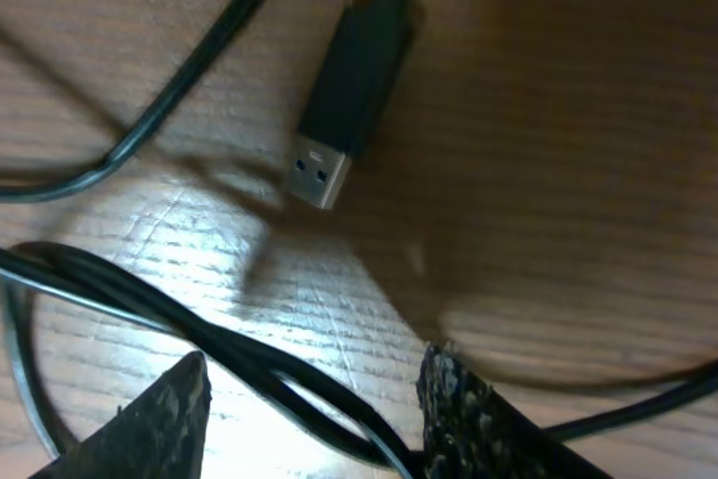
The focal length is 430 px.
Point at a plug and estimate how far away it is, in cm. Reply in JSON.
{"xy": [370, 41], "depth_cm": 9.0}
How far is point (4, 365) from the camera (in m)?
0.123
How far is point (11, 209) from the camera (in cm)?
10.9
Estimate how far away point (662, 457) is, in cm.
11.6
